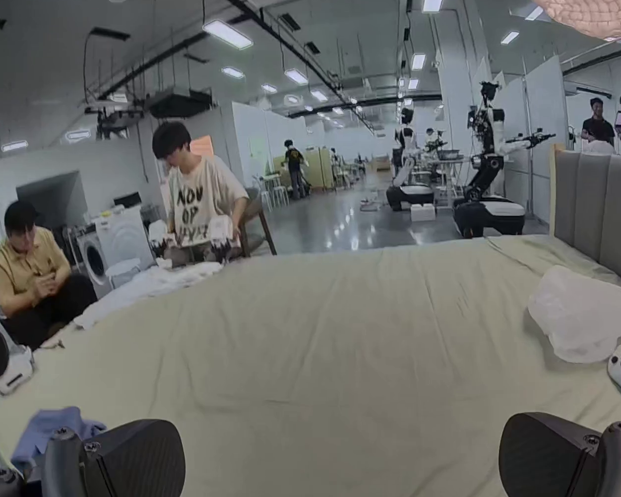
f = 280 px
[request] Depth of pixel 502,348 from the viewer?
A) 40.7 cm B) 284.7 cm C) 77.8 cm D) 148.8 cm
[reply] A
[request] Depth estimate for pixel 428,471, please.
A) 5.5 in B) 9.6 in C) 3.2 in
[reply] B
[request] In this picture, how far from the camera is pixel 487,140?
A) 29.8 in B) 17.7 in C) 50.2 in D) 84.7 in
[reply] D
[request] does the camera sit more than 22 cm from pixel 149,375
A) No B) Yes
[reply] B
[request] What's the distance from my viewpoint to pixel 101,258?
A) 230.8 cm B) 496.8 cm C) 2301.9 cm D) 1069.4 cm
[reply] A
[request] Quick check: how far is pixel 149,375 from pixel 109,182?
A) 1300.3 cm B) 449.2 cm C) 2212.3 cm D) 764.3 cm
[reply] D
